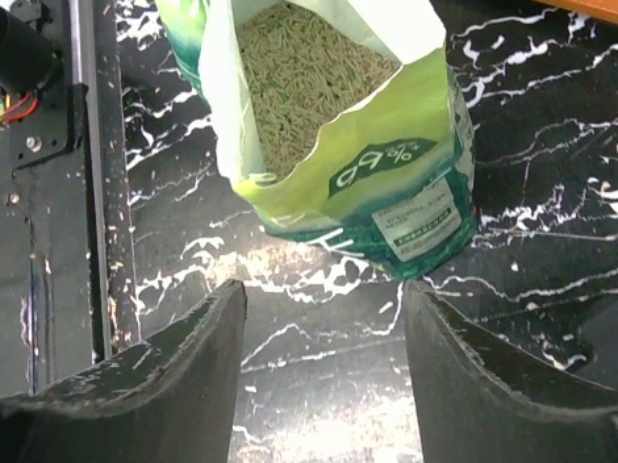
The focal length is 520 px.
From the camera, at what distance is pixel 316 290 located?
374 mm

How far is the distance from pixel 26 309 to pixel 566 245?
437mm

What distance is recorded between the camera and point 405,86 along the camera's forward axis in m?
0.145

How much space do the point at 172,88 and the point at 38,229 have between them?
0.580 feet

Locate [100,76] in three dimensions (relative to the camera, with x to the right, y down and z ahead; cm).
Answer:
(-20.1, -15.0, 50.5)

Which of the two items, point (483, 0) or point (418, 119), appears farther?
point (483, 0)

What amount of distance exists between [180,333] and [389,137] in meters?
0.095

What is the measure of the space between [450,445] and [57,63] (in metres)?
0.533

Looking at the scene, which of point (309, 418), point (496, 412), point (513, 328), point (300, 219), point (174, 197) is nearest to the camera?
point (496, 412)

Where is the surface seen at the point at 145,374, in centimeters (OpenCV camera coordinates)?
(-2.6, 2.3, 8.4)

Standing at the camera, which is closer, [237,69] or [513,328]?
[237,69]

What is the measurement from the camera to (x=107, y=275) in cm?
44.9

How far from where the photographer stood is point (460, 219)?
1.030 ft

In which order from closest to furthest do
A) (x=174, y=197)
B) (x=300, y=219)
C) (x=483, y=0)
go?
(x=300, y=219)
(x=483, y=0)
(x=174, y=197)

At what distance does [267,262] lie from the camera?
1.289ft

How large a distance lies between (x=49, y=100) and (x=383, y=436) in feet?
1.410

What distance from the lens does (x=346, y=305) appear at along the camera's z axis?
364mm

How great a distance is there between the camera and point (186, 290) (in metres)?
0.413

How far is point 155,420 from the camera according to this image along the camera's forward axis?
73mm

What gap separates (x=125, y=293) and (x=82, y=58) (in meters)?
0.247

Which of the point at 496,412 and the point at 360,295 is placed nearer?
the point at 496,412

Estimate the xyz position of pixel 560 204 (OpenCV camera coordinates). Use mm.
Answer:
(165, -18, 329)

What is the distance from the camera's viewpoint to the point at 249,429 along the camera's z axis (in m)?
0.368
